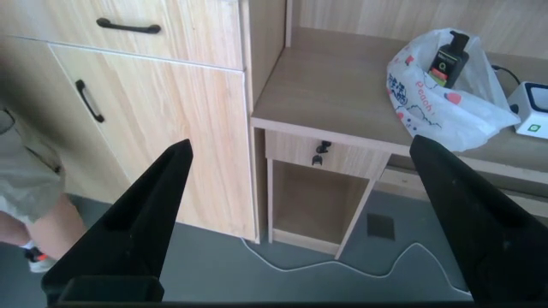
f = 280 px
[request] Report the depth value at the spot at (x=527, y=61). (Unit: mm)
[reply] 717 millimetres
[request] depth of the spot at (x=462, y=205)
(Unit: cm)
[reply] 9.4 centimetres
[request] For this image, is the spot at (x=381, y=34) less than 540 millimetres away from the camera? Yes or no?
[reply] No
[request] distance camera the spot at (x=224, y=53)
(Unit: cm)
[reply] 47.6 centimetres
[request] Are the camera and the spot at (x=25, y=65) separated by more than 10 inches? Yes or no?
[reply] Yes
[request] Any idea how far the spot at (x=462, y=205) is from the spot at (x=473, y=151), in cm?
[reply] 52.9 centimetres
